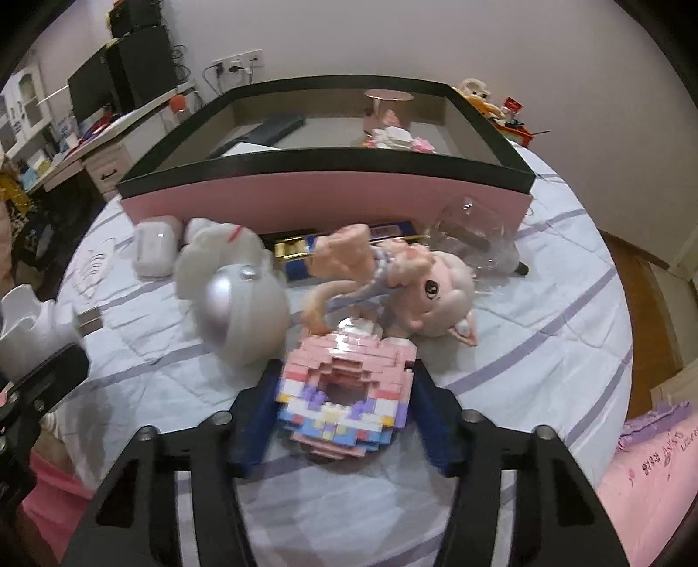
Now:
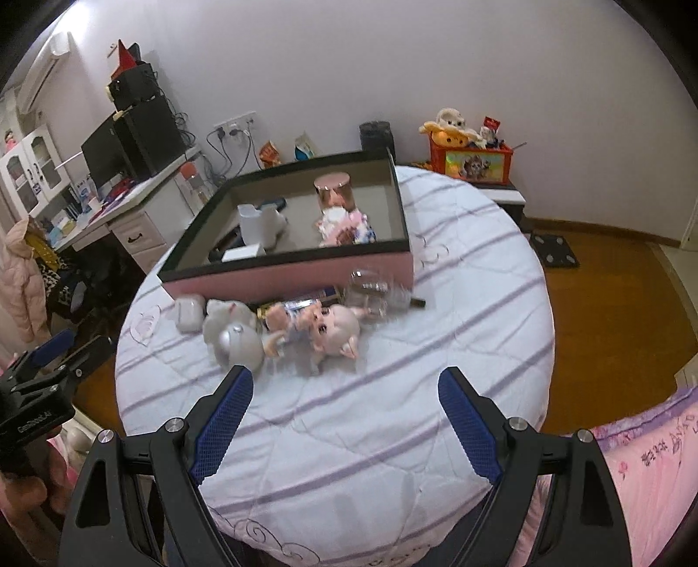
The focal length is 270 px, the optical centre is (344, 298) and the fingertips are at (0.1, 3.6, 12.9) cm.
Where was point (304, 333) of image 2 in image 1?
[397, 291]
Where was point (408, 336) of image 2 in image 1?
[517, 314]
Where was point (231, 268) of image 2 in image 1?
[243, 170]
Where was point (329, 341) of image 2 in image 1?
[440, 311]
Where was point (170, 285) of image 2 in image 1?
[134, 202]
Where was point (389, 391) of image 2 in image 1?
[507, 397]
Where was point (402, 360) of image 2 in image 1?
[517, 350]
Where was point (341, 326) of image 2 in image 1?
[461, 288]
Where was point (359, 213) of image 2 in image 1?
[425, 142]
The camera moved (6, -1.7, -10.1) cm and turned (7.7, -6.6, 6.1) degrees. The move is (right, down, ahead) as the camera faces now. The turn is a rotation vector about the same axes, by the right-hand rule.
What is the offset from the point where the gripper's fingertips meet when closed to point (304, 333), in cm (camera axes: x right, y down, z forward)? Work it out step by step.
In image 1: (397, 291)
Lens distortion: small
Without the rotation = (397, 291) rotated by (-7.7, 6.6, -6.1) degrees = (431, 320)
Disparity in x = 431 − 304 = 127 px
Pixels from centre = 431 − 344 = 87 px
Depth = (focal length × move right − pixels from centre × move ahead) ÷ disparity = (270 × 6 − 87 × (-10.1)) ÷ 127 = (1620 − (-878.7)) ÷ 127 = 2498.7 ÷ 127 = 19.7 cm
Right of the camera = (x − centre x) × depth ÷ focal length = (304 − 344) × 19.7 ÷ 270 = -2.9 cm
Down from the camera = (y − centre y) × depth ÷ focal length = (333 − 298) × 19.7 ÷ 270 = 2.6 cm
From the fingertips = (right, down, depth) − fingertips = (-2.9, 2.6, 19.7) − (0.1, 3.6, 12.9) = (-3.0, -1.0, 6.8) cm
Between the fingers? no
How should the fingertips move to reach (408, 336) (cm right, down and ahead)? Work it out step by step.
In image 1: (517, 314)
Lens distortion: too large to triangulate
Estimated depth ≈ 21.6 cm
Right of the camera ≈ 5.3 cm
Down from the camera ≈ 3.1 cm
From the fingertips = (right, down, depth) − fingertips = (5.3, 3.1, 21.6) − (0.1, 3.6, 12.9) = (5.2, -0.5, 8.7) cm
Between the fingers? no
